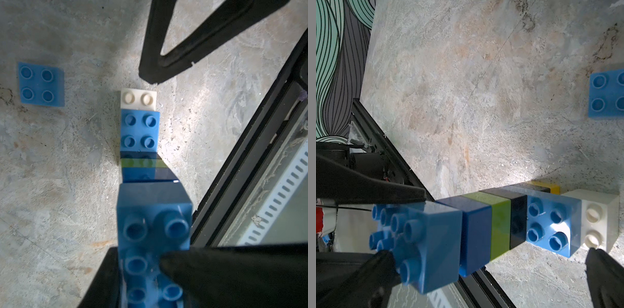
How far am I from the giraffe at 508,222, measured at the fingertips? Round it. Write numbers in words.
Three centimetres
